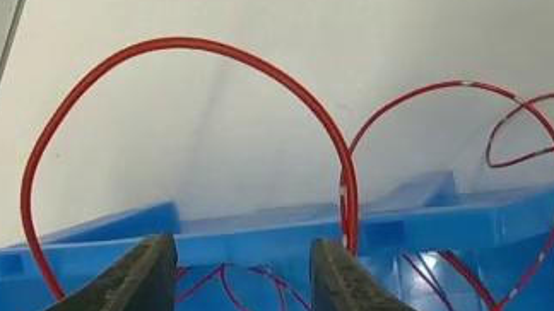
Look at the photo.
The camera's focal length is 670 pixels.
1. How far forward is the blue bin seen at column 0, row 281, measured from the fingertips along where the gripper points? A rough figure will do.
About 2 in.
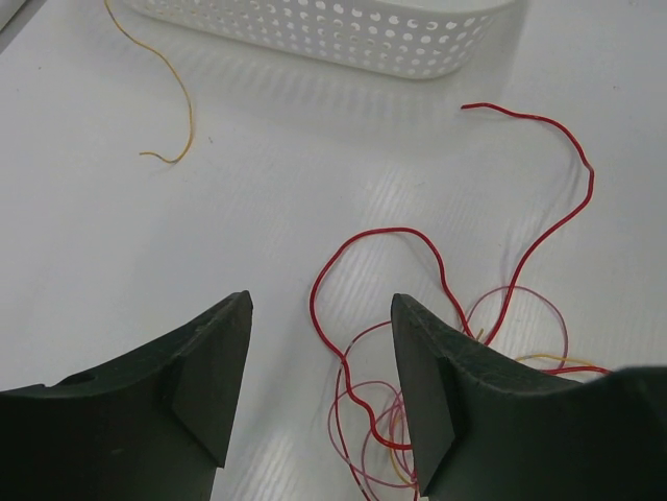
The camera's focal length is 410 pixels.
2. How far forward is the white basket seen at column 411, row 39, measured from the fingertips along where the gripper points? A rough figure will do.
About 7 in.
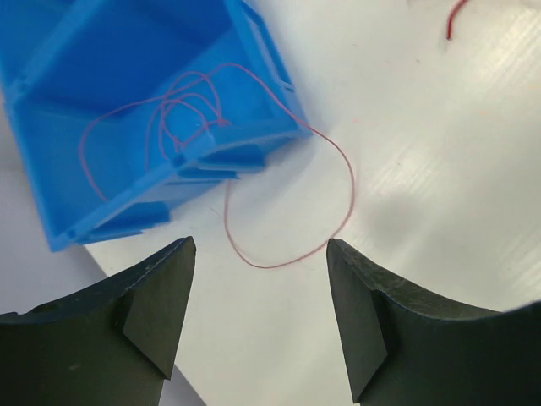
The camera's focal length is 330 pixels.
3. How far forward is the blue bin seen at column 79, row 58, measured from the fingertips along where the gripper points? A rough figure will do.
About 8 in.
